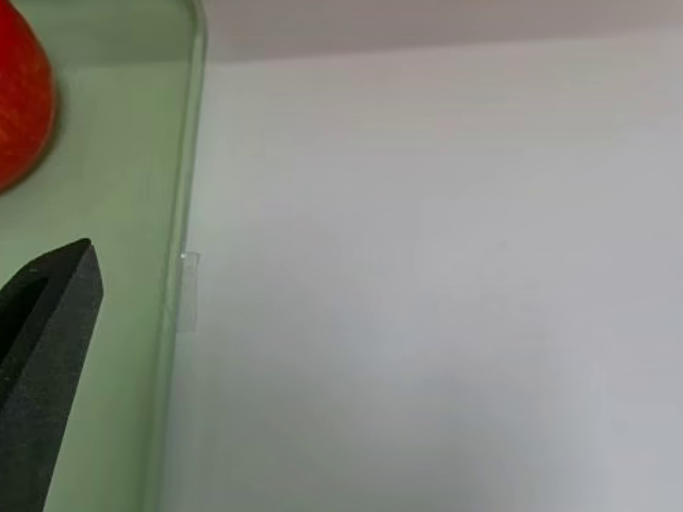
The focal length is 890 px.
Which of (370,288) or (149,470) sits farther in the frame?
(370,288)

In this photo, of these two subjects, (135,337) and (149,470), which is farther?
(135,337)

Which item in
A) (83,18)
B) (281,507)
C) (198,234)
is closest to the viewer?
(281,507)

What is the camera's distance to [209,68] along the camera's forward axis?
35.5 cm

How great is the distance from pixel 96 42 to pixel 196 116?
61mm

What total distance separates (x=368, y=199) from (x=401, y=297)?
0.041m

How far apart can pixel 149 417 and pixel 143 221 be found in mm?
75

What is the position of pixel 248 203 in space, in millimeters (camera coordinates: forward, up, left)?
(325, 19, 34)

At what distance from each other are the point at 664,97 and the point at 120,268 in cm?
20.6

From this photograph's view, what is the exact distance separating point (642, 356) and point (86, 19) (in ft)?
0.843

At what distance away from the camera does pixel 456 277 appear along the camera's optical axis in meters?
0.301

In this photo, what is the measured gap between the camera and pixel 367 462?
0.906 ft

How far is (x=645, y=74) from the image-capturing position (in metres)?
0.328

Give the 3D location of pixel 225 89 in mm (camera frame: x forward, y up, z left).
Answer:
(350, 65, 45)

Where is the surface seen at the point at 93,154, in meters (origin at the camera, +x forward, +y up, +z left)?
(0.343, 0.038, 0.095)

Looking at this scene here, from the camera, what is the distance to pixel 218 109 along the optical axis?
1.134 feet

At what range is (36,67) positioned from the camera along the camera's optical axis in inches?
12.42

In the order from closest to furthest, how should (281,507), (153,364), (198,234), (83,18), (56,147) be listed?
1. (281,507)
2. (153,364)
3. (198,234)
4. (56,147)
5. (83,18)

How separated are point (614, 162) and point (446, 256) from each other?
6.9 cm

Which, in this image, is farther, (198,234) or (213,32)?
(213,32)

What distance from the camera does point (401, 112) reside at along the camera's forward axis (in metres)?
0.334

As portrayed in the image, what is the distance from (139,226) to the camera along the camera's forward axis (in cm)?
32.5

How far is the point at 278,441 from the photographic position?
11.13 inches
